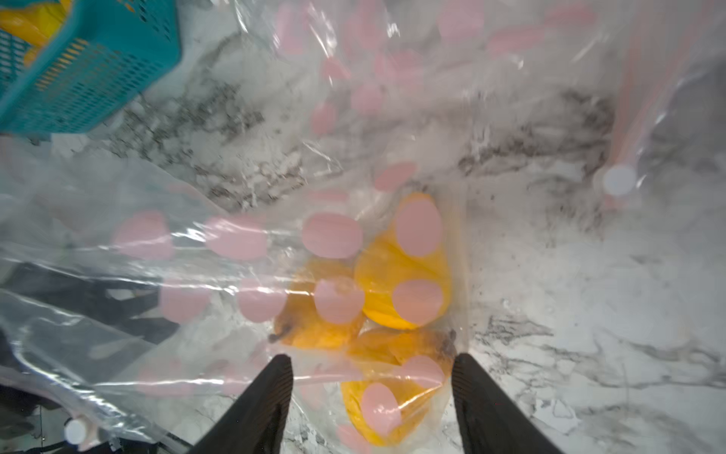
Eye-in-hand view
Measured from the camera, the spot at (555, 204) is 17.0 cm away.
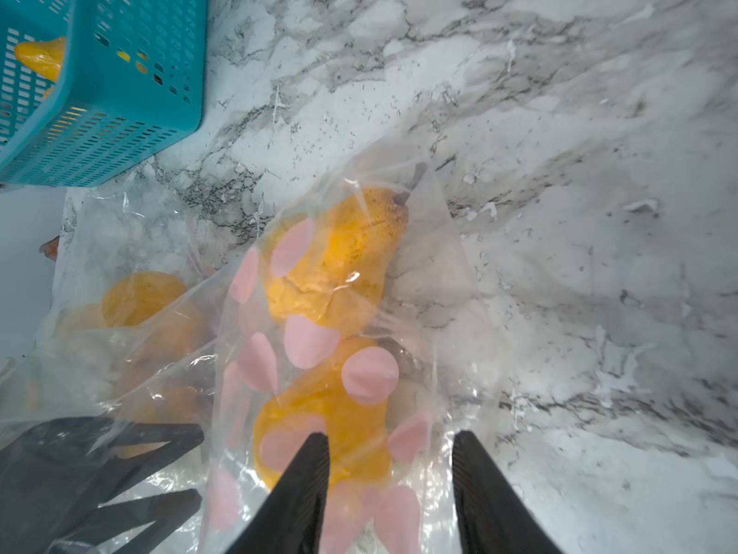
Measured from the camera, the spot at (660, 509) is 11.5 cm away.
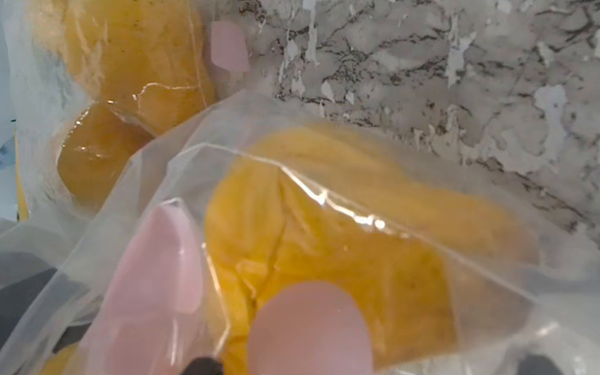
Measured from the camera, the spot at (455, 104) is 14.4 cm away.
